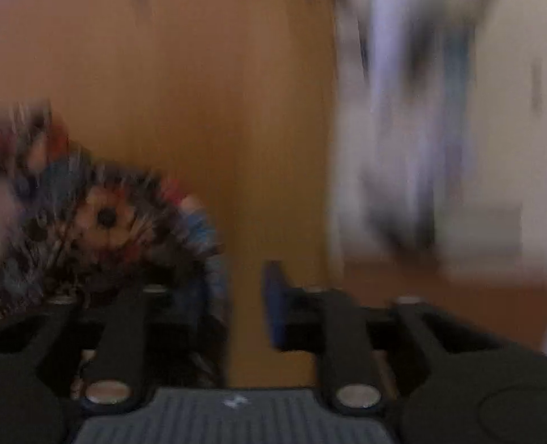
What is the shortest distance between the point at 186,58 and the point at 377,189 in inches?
7.06

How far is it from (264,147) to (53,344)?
25.9 cm

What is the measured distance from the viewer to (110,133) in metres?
0.309

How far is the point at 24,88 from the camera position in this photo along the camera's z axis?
0.297m

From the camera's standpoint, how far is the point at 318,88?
301mm

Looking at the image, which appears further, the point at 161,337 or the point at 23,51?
the point at 23,51

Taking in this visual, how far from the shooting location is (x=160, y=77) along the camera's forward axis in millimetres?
298

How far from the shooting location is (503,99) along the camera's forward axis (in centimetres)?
29.8

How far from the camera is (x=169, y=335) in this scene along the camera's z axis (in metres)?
0.088

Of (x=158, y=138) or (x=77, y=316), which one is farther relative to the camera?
(x=158, y=138)

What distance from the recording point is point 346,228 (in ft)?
1.090

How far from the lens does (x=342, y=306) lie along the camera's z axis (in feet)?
0.308

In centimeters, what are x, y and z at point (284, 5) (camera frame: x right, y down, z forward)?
(1.0, -16.0, 28.4)

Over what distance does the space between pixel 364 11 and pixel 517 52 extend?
0.448 ft

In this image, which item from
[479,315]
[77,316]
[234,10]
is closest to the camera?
[77,316]

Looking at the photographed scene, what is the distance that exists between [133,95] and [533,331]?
432mm

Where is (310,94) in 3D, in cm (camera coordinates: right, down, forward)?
(2.8, -9.5, 30.2)

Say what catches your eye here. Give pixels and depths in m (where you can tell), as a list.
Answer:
- light brown wooden table (230, 62): 0.296 m
- garment (61, 215)
